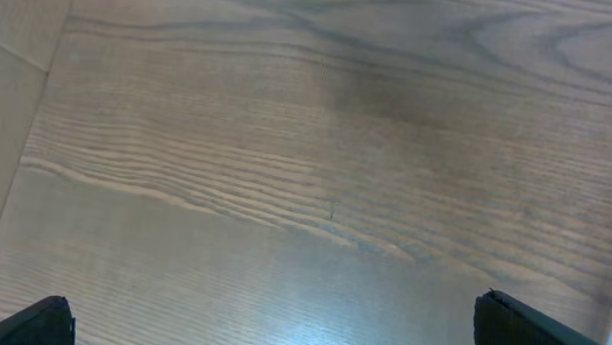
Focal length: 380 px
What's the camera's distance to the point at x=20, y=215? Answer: 46.9 centimetres
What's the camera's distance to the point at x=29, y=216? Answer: 46.6 centimetres
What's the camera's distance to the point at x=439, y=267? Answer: 38.5 centimetres
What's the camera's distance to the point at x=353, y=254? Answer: 40.0 centimetres
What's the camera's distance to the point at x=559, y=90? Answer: 40.3 centimetres
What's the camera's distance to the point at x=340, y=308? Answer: 39.1 centimetres
